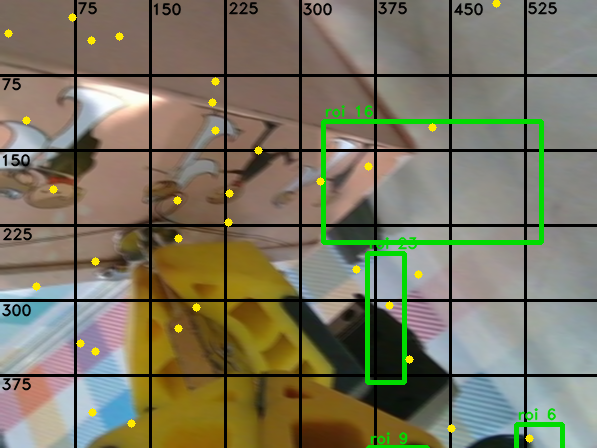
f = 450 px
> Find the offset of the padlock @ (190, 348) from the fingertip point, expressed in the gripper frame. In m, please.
left 0.016 m, up 0.000 m, forward 0.014 m
